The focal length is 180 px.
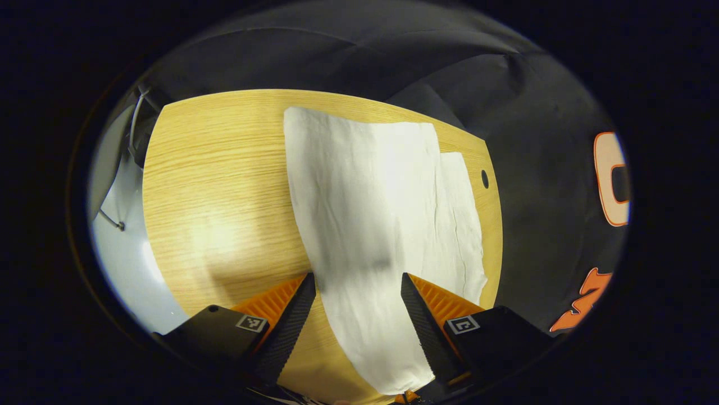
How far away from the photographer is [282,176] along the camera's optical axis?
0.471ft

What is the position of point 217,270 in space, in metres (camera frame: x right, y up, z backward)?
(-0.118, -0.060, -0.104)

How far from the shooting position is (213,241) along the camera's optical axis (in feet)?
0.351

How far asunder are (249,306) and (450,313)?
0.118m

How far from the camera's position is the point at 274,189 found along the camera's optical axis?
14.0 centimetres

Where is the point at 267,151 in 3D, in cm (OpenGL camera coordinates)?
(-8.2, 5.5, -13.9)

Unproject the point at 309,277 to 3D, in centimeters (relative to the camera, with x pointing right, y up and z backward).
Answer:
(-4.3, -6.8, -13.6)

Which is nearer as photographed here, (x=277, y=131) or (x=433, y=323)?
(x=433, y=323)

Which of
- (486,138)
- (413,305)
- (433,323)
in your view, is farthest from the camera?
(486,138)

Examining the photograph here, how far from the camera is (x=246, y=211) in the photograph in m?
0.126

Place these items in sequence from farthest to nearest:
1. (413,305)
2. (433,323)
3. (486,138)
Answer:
(486,138) > (413,305) > (433,323)

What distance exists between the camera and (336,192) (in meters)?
0.162

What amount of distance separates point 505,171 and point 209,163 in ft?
2.229

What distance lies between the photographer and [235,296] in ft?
0.350

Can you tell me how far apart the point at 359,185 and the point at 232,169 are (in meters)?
0.121

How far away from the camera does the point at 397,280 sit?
0.186 metres

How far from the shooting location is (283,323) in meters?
0.067

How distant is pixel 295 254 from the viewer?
0.463 ft

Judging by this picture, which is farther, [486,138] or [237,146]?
[486,138]

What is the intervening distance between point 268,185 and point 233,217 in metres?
0.043

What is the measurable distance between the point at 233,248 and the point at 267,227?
3.7 cm
